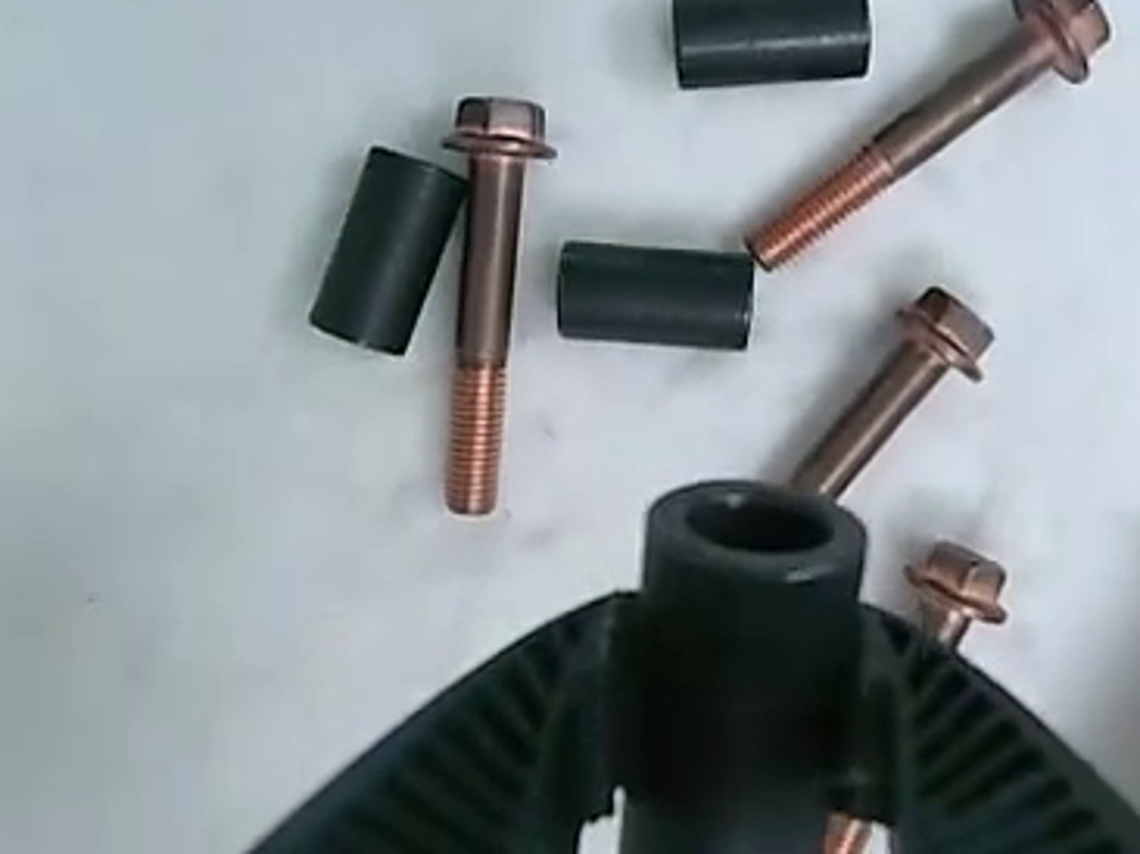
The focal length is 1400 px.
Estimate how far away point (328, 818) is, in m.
0.098
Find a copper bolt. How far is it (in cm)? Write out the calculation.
Location: (503, 132)
Opposite edges: (498, 98), (498, 465)
Span in the image = 465 − 98 = 367 px
Real span ≈ 6.5 cm
Depth = focal length × real span ÷ span in the image = 1400 × 6.5 ÷ 367 = 24.8 cm
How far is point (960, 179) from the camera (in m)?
0.256
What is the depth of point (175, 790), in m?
0.258
